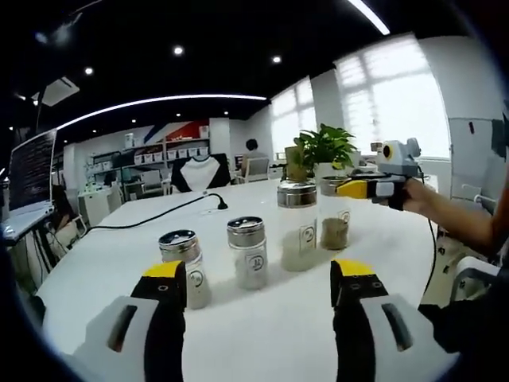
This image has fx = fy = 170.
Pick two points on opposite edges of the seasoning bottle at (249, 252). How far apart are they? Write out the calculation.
Real size ≈ 3.8 cm
Endpoints: (233, 254), (266, 251)
Apparent size = √((266 − 233)² + (254 − 251)²) = 33 px
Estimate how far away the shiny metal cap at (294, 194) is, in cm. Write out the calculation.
Real size ≈ 5.0 cm
Endpoints: (277, 194), (316, 194)
Apparent size = 316 − 277 = 39 px
Depth = focal length × real size ÷ apparent size = 170 × 5.0 ÷ 39 = 21.8 cm
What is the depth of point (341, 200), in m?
0.239
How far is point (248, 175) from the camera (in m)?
2.737
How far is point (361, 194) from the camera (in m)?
0.215
